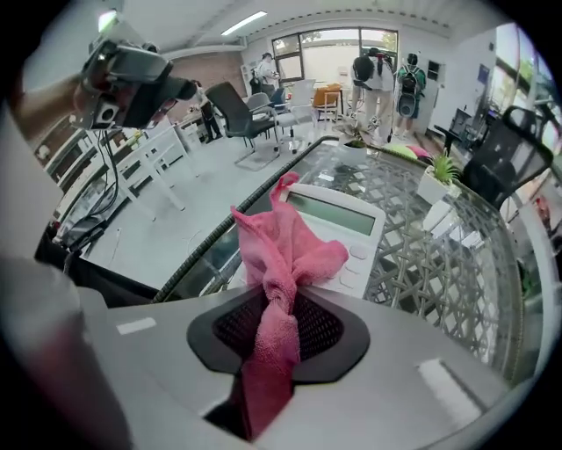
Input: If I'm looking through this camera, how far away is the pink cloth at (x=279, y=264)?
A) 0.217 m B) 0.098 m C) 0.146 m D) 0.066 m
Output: B
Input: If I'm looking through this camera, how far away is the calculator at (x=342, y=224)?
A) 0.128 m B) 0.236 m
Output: A
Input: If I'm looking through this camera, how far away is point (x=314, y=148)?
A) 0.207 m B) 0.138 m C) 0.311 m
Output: C
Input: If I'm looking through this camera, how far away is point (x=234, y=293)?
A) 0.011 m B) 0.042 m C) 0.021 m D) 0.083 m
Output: D
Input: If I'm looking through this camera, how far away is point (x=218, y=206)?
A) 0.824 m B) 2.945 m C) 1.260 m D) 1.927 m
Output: C
